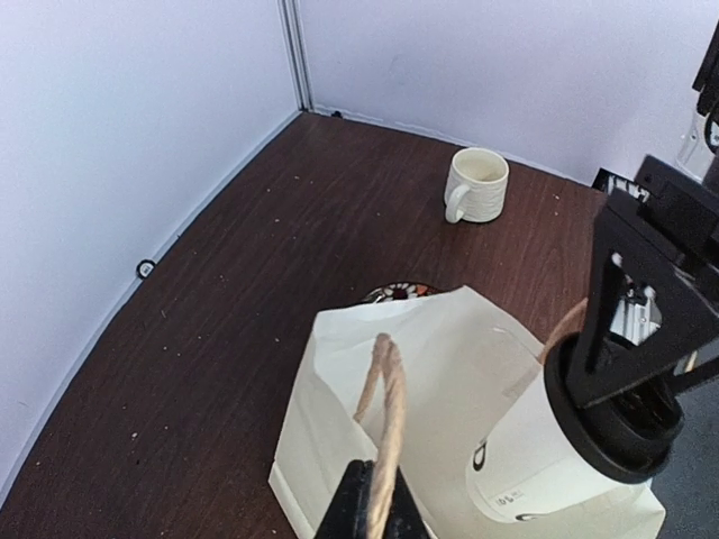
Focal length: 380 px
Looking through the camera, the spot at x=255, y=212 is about 0.647 m away.
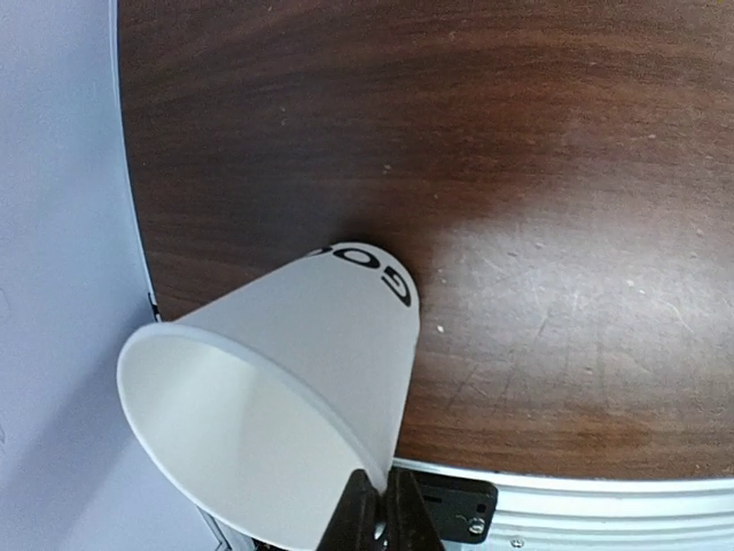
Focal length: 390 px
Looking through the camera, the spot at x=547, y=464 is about 0.204 m away.
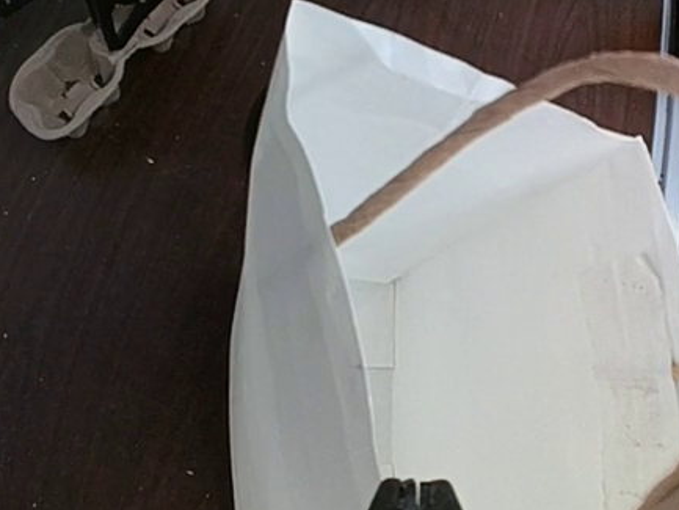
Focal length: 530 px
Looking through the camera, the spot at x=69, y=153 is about 0.432 m away.
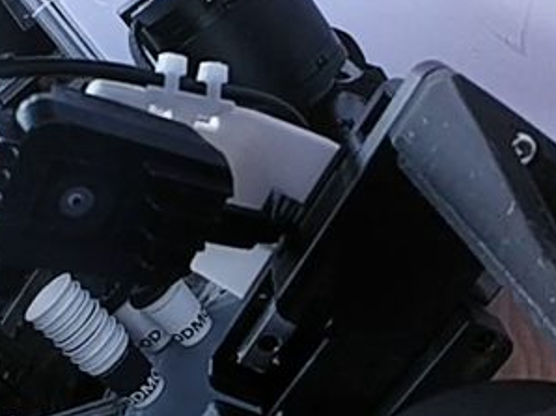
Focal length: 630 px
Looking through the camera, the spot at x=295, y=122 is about 0.196 m away.
